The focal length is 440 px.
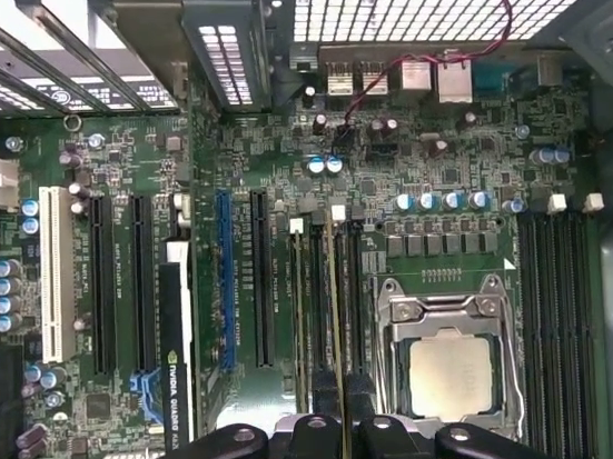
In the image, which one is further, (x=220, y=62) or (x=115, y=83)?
(x=115, y=83)

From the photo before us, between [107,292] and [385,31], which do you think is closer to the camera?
[385,31]

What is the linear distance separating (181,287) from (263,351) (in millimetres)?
79

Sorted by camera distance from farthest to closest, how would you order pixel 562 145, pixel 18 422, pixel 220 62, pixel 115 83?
pixel 562 145
pixel 18 422
pixel 115 83
pixel 220 62

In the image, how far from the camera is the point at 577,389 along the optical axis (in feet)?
0.778

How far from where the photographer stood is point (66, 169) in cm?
22.9

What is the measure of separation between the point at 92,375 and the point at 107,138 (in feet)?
0.403

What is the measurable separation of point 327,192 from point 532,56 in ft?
0.405

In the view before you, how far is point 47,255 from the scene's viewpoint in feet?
0.701

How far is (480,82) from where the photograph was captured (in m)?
0.232

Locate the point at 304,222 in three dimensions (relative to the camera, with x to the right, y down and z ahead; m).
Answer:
(-0.001, -0.004, 0.231)

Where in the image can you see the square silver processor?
(451, 377)

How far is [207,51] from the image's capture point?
15.6 cm

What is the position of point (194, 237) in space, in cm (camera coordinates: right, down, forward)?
(-4.1, 0.3, 16.1)

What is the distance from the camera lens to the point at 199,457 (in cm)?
9.7

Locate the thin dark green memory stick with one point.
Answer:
(334, 318)

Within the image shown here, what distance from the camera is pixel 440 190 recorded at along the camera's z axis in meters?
0.237

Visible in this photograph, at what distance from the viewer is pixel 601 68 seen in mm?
189

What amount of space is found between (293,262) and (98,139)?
0.120 m
